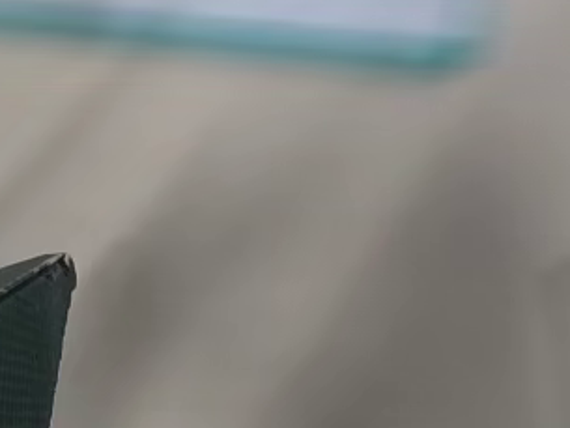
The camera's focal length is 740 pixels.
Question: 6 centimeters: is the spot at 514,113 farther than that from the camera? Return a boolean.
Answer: True

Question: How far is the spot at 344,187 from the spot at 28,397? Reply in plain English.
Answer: I get 6.1 centimeters.

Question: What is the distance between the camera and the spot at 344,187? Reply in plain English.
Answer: It's 12.2 centimeters away.

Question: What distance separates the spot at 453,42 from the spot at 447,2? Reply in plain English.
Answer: Roughly 0.9 centimeters.

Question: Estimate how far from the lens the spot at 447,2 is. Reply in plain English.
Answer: Roughly 13.7 centimeters.

